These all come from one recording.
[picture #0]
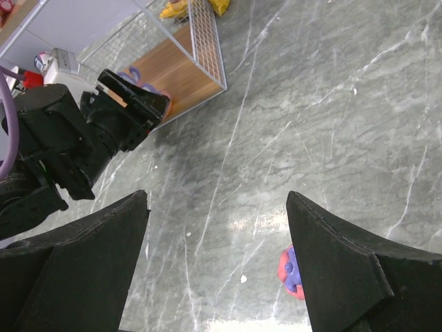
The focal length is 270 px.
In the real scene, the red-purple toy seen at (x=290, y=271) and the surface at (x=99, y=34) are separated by 80.3 centimeters, point to point.
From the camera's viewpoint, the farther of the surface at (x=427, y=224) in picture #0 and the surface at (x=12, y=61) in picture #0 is the surface at (x=12, y=61) in picture #0.
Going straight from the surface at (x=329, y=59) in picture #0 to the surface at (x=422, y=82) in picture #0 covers 11.1 centimeters.
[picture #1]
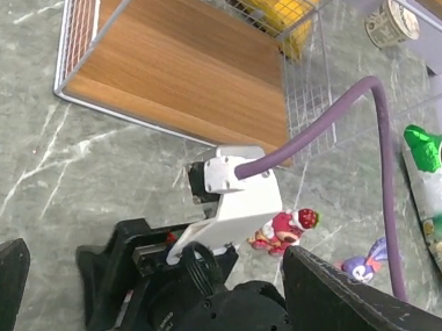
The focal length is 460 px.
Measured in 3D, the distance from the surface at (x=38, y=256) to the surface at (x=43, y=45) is 20.1 centimeters.
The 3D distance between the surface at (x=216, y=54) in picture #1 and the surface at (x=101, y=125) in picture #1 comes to 18.8 centimeters.
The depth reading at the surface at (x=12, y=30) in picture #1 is 40.3 centimeters.
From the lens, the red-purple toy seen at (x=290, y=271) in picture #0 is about 27.7 centimeters away.
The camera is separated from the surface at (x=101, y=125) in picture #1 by 43.1 centimeters.
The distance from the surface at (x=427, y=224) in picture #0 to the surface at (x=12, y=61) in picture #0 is 108.2 centimeters.
